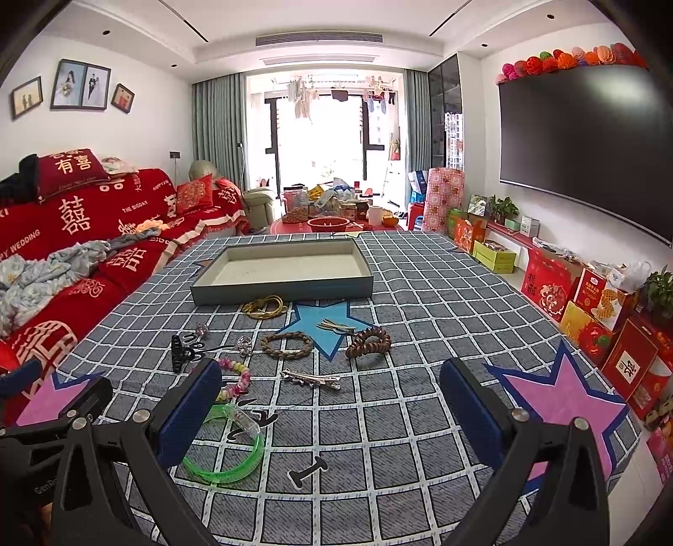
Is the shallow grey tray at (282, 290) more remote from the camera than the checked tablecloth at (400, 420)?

yep

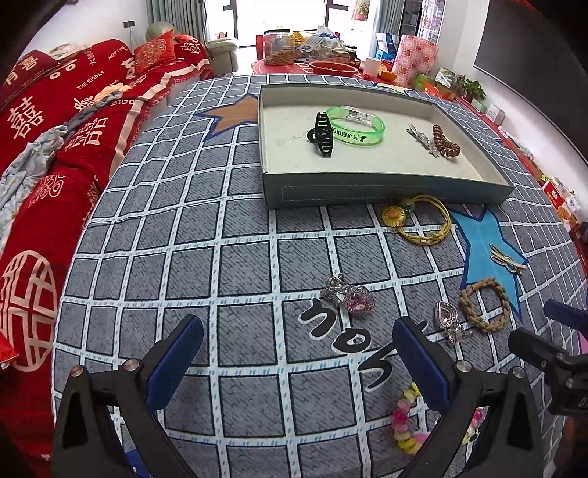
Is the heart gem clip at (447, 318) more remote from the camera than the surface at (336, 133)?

nope

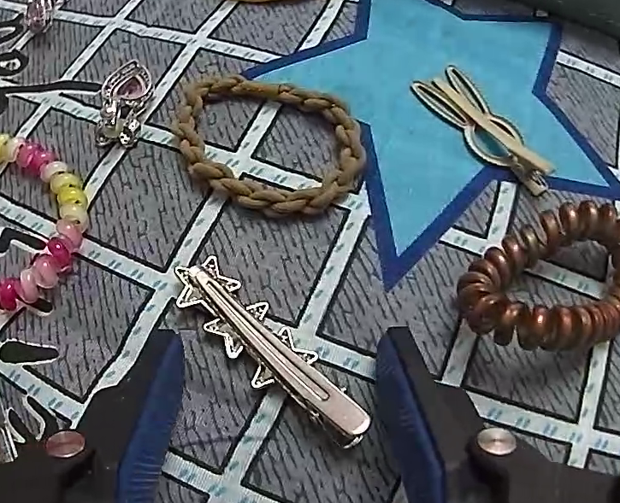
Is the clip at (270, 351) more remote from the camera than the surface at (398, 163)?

nope

